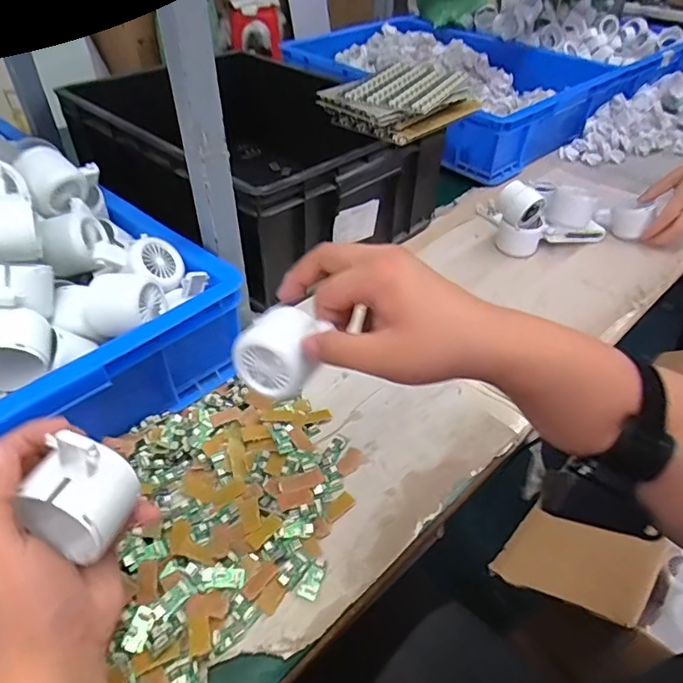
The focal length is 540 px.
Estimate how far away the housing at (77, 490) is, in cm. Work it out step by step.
Opposite edges: (105, 445), (49, 547)
Real size ≈ 6.7 cm
Size in the image = √((105 - 49)² + (547 - 445)²) = 116 px
Depth = focal length × real size / size in the image = 540 × 6.7 / 116 = 31.2 cm
